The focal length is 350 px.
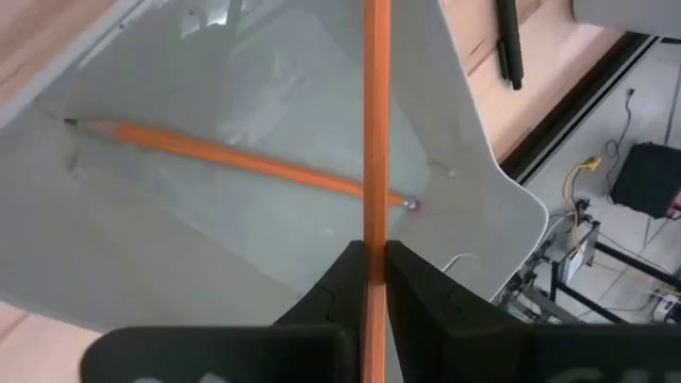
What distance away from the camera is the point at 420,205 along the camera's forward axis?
0.774 ft

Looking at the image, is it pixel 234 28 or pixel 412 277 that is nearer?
pixel 412 277

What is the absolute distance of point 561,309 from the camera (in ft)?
8.103

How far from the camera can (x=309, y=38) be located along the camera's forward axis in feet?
0.513

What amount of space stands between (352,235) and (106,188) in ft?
0.447

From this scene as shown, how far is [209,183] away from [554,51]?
268mm

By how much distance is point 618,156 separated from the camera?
2657 mm

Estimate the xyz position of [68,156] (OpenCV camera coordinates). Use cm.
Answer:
(-10.1, -1.4, 12.7)

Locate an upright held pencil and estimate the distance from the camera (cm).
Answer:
(375, 128), 9.7 cm

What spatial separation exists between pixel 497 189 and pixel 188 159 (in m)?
0.162

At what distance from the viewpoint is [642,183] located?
2734mm

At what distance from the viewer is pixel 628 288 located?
12.345 ft

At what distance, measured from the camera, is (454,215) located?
0.217 m

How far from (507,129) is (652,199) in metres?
3.348

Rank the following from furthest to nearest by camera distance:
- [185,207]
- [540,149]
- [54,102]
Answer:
[540,149], [185,207], [54,102]

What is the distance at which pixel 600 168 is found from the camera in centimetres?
257.3

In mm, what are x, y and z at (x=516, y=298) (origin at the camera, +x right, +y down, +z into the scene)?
(1364, 814, 2676)

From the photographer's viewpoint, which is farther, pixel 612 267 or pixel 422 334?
pixel 612 267
